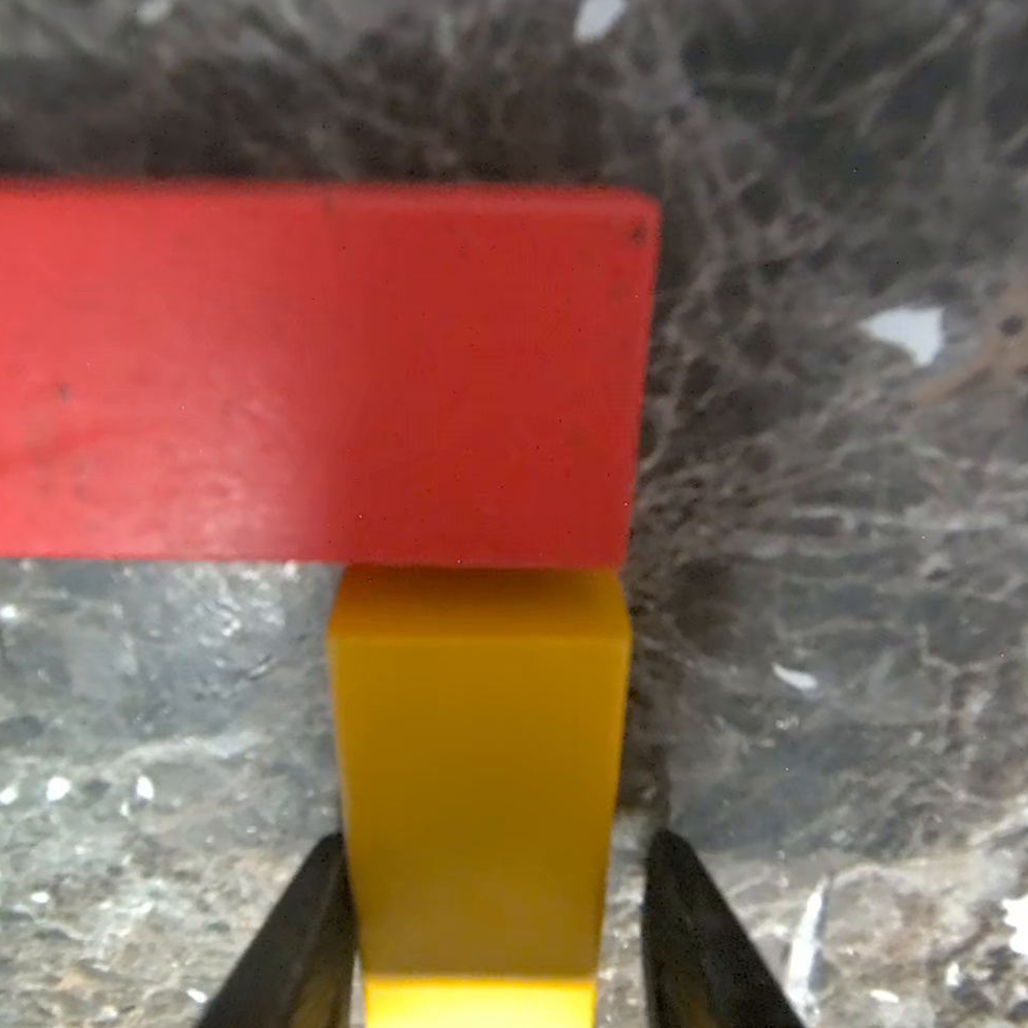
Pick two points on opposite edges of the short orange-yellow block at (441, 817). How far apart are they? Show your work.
Physical span ≈ 2.8 cm
Opposite edges: (342, 817), (612, 817)
Span in pixels = 612 - 342 = 270 px
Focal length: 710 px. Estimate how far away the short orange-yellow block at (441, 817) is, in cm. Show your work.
Distance = focal length × physical span / span in pixels = 710 × 2.8 / 270 = 7.4 cm
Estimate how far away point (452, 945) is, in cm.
8.2
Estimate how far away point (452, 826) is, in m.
0.074
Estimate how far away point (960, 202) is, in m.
0.064
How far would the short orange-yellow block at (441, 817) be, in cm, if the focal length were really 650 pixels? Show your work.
Distance = focal length × physical span / span in pixels = 650 × 2.8 / 270 = 6.7 cm
